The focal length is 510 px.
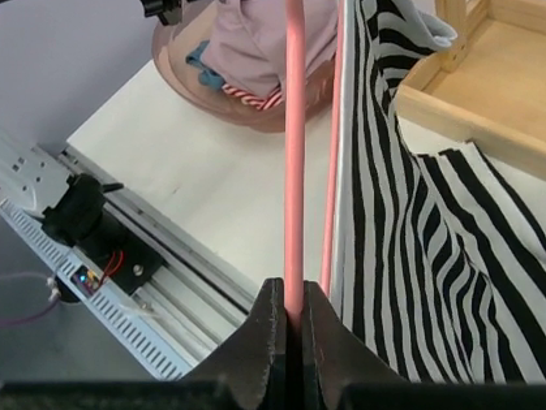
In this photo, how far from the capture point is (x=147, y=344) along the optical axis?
657mm

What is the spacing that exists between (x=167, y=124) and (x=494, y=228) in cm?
54.8

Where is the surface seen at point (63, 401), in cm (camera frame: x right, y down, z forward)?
(-1.4, 1.3, 3.3)

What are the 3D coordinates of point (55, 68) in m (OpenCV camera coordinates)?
(-0.378, -0.238, 0.913)

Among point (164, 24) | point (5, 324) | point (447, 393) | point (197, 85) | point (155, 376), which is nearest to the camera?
point (447, 393)

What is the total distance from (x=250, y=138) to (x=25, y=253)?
0.397m

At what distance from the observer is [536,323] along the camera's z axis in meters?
0.514

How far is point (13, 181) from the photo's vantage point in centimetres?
58.4

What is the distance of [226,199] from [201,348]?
21.8 cm

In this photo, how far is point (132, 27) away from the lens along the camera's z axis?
98.2cm

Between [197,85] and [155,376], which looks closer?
[155,376]

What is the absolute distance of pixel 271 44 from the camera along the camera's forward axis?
71.5 centimetres

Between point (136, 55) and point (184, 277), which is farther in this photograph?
point (136, 55)

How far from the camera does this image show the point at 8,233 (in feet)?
2.790

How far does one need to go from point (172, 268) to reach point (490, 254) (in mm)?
414

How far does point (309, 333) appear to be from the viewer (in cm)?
9.8

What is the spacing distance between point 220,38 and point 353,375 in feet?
2.485

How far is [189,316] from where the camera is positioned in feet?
2.167

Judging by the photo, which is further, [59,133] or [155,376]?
[59,133]

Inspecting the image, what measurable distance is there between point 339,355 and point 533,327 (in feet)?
1.683

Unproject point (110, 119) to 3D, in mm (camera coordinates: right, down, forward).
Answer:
(-289, -152, 927)

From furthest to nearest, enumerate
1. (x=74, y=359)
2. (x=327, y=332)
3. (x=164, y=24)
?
(x=74, y=359), (x=164, y=24), (x=327, y=332)

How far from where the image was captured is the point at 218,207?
29.20 inches
